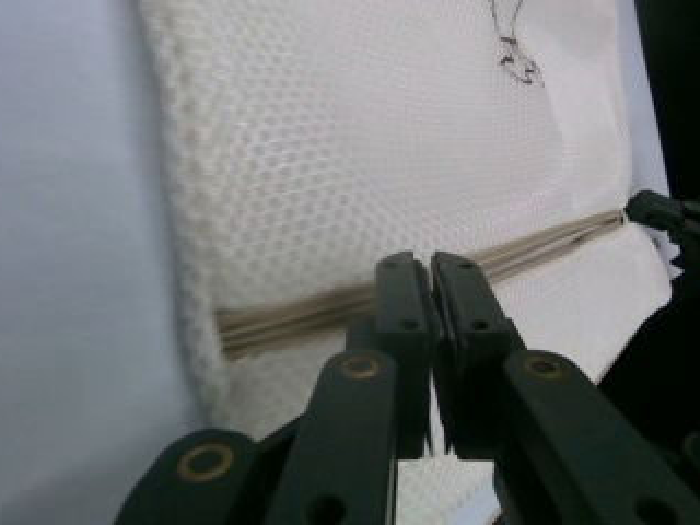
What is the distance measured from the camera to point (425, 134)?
0.622 feet

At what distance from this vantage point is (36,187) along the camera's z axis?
0.313ft

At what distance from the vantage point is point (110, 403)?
0.103 meters

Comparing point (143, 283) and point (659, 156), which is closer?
point (143, 283)

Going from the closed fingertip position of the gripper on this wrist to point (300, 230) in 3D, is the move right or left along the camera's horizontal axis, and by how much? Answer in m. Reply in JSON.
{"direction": "left", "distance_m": 0.030}

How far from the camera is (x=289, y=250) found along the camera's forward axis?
12.5cm

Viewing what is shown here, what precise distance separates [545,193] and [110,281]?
9.18 inches

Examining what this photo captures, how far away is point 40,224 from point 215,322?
0.042 m

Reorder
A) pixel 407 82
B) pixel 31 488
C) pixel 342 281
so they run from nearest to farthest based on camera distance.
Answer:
pixel 31 488
pixel 342 281
pixel 407 82

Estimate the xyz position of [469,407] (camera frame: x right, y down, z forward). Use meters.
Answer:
(0.020, 0.025, 0.080)

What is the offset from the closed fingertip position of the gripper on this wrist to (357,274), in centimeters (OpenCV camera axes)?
(-1.4, -0.4, 3.0)

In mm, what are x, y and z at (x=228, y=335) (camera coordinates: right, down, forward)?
(-28, 17, 113)

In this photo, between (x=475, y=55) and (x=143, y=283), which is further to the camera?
(x=475, y=55)

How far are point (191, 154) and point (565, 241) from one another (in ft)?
0.775

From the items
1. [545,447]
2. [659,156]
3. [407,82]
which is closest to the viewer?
[545,447]

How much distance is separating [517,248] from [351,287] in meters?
0.128

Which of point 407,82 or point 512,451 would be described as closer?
point 512,451

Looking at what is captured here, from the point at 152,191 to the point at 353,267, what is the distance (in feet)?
0.189

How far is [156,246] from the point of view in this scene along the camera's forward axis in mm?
112

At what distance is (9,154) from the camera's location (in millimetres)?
93

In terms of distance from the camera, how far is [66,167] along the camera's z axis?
100mm

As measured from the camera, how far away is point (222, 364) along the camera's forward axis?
0.337 feet

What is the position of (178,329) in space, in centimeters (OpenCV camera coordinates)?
(-4.0, 1.6, 11.5)

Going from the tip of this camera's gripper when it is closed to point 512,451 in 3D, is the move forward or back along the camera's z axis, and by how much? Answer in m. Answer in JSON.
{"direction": "back", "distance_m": 0.041}

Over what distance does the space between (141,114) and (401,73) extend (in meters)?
0.106

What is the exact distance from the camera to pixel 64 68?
10.0 centimetres

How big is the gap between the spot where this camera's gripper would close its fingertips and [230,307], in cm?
4.6
